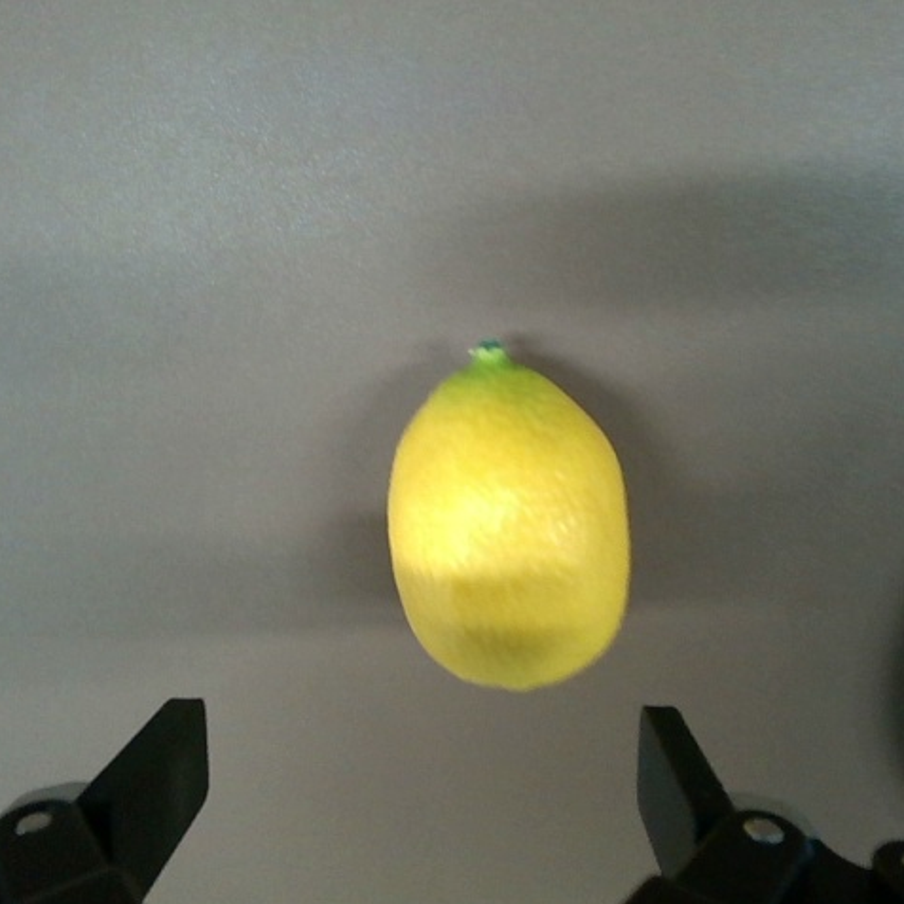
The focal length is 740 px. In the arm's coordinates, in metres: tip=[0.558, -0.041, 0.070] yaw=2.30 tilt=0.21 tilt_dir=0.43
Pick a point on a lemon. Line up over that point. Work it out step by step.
Lemon: at (508, 512)
Spot straight below the gripper: (453, 584)
Gap right in the picture ≈ 0.019 m
Gap up in the picture ≈ 0.047 m
Picture right, in the arm's axes = (cos(yaw), sin(yaw)) = (cos(2.30), sin(2.30)) = (-0.666, 0.746)
Picture up, in the arm's axes = (-sin(yaw), cos(yaw)) = (-0.746, -0.666)
Move = gap right * picture right + gap up * picture up = 0.019 * (-0.666, 0.746) + 0.047 * (-0.746, -0.666) = (-0.048, -0.017) m
Goal = tip + move = (0.558, -0.041) + (-0.048, -0.017) = (0.510, -0.058) m
Length of the move = sqrt((-0.048)^2 + (-0.017)^2) = 0.051 m
Lined up to begin with (within 0.02 m)? 0.051 >= 0.02, so no
